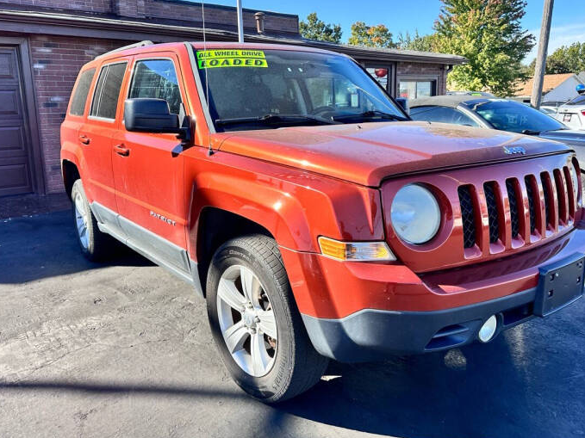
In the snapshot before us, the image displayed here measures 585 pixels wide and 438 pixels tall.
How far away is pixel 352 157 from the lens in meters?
2.04

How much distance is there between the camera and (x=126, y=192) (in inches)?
140

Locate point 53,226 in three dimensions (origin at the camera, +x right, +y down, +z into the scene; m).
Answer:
(-3.26, 0.10, 6.46)

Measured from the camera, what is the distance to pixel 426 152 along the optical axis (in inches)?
82.3

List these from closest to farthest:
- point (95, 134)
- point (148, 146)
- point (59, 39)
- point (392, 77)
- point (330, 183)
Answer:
1. point (330, 183)
2. point (148, 146)
3. point (95, 134)
4. point (59, 39)
5. point (392, 77)

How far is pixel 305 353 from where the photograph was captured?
7.12ft

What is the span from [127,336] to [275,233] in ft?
5.78

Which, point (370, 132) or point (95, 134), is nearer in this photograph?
point (370, 132)

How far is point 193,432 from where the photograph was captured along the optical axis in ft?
7.53

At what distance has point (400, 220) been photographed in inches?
76.5

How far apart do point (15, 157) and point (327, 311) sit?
26.1 ft

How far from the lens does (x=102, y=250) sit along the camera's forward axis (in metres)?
4.66

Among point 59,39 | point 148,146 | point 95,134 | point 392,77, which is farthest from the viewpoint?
point 392,77

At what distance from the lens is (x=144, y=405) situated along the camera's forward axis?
98.8 inches

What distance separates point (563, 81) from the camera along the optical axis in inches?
2733

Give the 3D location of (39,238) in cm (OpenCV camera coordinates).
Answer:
(-312, 24, 583)

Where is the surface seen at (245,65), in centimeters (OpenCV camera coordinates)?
(-31, -101, 310)

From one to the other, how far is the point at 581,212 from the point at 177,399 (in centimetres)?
260

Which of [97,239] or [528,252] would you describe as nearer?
[528,252]

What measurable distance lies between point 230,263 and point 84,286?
7.73ft

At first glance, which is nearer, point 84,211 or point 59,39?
point 84,211

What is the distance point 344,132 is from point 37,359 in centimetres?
236

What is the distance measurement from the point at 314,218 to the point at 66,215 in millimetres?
6335
